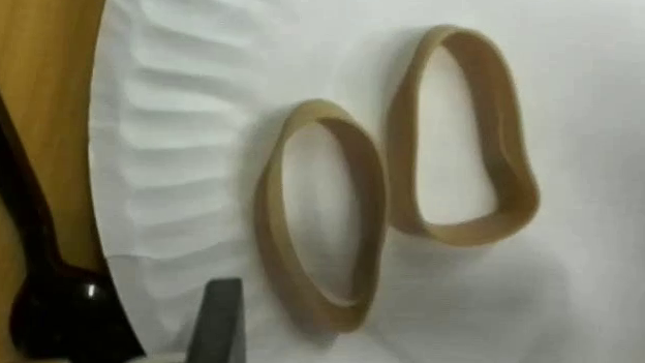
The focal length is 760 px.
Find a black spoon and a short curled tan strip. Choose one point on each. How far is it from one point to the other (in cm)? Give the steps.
Black spoon: pixel (66, 316), depth ≈ 18.6 cm
Short curled tan strip: pixel (475, 53), depth ≈ 17.1 cm
Difference across the image ≈ 11.5 cm
Depth difference = 18.6 - 17.1 = 1.5 cm
Distance = √(difference across the image² + depth difference²) = √(11.5² + 1.5²) = 11.6 cm
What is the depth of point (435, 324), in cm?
19.7
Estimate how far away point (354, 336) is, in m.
0.20
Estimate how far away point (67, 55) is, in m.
0.17
